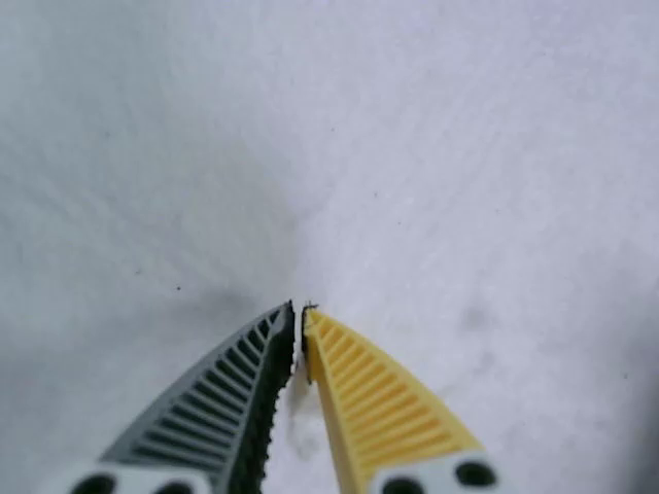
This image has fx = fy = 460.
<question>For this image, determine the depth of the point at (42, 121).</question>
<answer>139 mm</answer>
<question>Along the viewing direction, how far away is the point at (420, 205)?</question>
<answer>150 mm</answer>
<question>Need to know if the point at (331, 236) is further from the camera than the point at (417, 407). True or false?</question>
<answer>True</answer>
